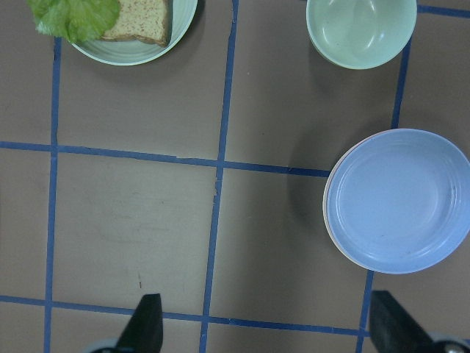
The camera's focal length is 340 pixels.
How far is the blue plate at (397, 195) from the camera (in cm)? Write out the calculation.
Actual size ~ 20.3 cm
Edge pixels: (396, 129), (396, 273)
Size in the image = 273 - 129 = 144 px
Depth = focal length * actual size / size in the image = 340 * 20.3 / 144 = 47.9 cm
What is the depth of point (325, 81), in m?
0.480
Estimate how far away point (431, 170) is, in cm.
48.6
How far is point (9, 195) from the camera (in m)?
0.504
